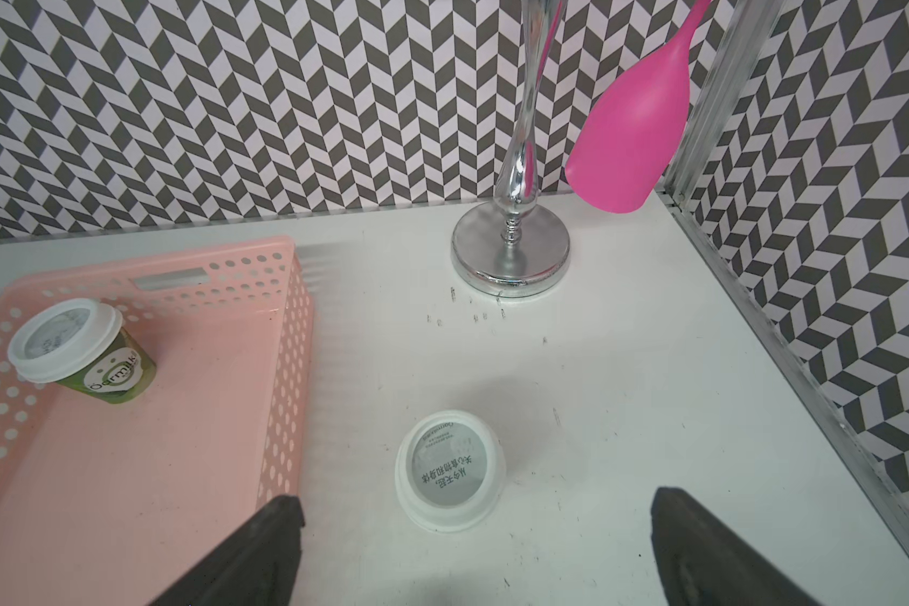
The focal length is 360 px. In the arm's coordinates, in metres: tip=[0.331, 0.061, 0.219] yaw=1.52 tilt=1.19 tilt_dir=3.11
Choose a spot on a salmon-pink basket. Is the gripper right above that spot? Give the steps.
Salmon-pink basket: pixel (73, 496)
Going straight down, the gripper lands at: (470, 591)
Error right in the picture: about -0.318 m
Error up in the picture: about 0.053 m
Picture right, in the arm's axes = (cos(yaw), sin(yaw)) = (cos(1.52), sin(1.52)) = (0.051, 0.999)
Picture up, in the arm's axes = (-sin(yaw), cos(yaw)) = (-0.999, 0.051)
Move = error right * picture right + error up * picture up = -0.318 * (0.051, 0.999) + 0.053 * (-0.999, 0.051) = (-0.069, -0.315) m
Target = tip + move = (0.331, 0.061) + (-0.069, -0.315) = (0.262, -0.254) m
Distance to move = sqrt((-0.069)^2 + (-0.315)^2) = 0.322 m
Lined up (within 0.02 m)? 0.322 >= 0.02, so no
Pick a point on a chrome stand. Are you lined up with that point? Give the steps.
Chrome stand: pixel (511, 243)
Going straight down, the gripper lands at: (470, 591)
Error right in the picture: about 0.058 m
Error up in the picture: about 0.309 m
Picture right, in the arm's axes = (cos(yaw), sin(yaw)) = (cos(1.52), sin(1.52)) = (0.051, 0.999)
Picture up, in the arm's axes = (-sin(yaw), cos(yaw)) = (-0.999, 0.051)
Move = error right * picture right + error up * picture up = 0.058 * (0.051, 0.999) + 0.309 * (-0.999, 0.051) = (-0.306, 0.074) m
Target = tip + move = (0.331, 0.061) + (-0.306, 0.074) = (0.025, 0.135) m
Distance to move = sqrt((-0.306)^2 + 0.074^2) = 0.315 m
Lined up (within 0.02 m)? 0.315 >= 0.02, so no
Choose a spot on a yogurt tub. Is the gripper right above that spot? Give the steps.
Yogurt tub: pixel (76, 348)
Going straight down, the gripper lands at: (470, 591)
Error right in the picture: about -0.310 m
Error up in the picture: about 0.134 m
Picture right, in the arm's axes = (cos(yaw), sin(yaw)) = (cos(1.52), sin(1.52)) = (0.051, 0.999)
Picture up, in the arm's axes = (-sin(yaw), cos(yaw)) = (-0.999, 0.051)
Move = error right * picture right + error up * picture up = -0.310 * (0.051, 0.999) + 0.134 * (-0.999, 0.051) = (-0.150, -0.303) m
Target = tip + move = (0.331, 0.061) + (-0.150, -0.303) = (0.181, -0.242) m
Distance to move = sqrt((-0.150)^2 + (-0.303)^2) = 0.338 m
Lined up (within 0.02 m)? 0.338 >= 0.02, so no
